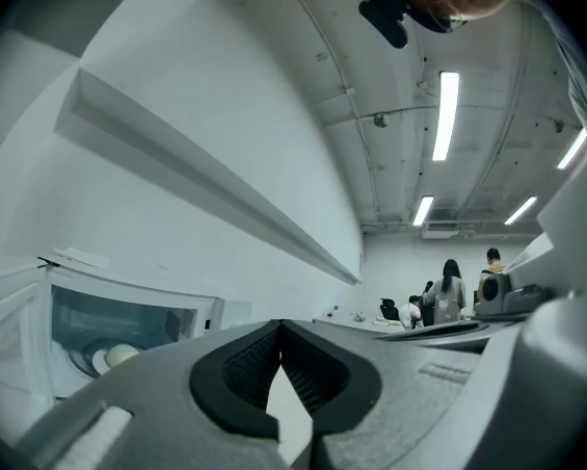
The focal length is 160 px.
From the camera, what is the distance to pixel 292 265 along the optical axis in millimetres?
1287

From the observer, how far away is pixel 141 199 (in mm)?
417

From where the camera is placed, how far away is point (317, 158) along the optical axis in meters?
1.505

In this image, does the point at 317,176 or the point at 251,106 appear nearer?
the point at 251,106

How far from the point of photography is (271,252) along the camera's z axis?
106.1cm

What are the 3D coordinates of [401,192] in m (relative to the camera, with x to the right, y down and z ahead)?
(2.314, -0.919, 2.988)

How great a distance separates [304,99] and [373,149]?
1428 millimetres

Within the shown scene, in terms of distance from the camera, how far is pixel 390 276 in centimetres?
375.0

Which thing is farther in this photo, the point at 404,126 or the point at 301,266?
the point at 404,126

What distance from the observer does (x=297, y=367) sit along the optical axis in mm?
79

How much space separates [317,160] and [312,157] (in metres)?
0.128

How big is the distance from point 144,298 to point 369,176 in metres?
3.121

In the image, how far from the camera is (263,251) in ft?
3.235

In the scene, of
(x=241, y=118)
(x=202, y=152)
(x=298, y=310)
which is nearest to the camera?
(x=202, y=152)

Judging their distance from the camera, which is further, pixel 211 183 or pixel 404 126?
pixel 404 126

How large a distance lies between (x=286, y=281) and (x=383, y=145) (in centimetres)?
249.0

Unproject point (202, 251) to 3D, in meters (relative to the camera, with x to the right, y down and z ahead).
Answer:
(-0.406, 0.069, 0.628)

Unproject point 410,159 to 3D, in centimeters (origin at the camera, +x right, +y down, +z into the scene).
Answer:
(200.2, -129.7, 222.5)

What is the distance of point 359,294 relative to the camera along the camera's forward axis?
390.0 cm

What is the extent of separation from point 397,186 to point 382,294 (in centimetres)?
267.9

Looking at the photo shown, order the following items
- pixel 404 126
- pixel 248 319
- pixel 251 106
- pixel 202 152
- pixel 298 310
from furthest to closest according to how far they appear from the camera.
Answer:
pixel 404 126 > pixel 298 310 > pixel 251 106 > pixel 202 152 > pixel 248 319

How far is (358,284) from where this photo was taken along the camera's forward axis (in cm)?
395.3

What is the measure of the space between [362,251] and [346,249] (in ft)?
6.452
